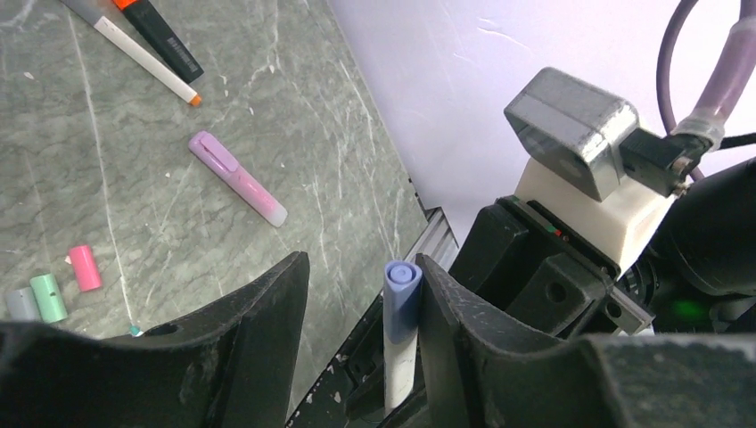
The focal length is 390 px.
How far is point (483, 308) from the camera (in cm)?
9.2
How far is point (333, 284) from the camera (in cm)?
46.1
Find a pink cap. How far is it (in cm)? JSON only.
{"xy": [79, 253], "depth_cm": 25.7}
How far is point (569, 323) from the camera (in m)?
0.143
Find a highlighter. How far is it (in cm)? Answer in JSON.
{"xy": [168, 42], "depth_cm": 34.2}
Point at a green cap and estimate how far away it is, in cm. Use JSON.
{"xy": [43, 283], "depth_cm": 23.7}
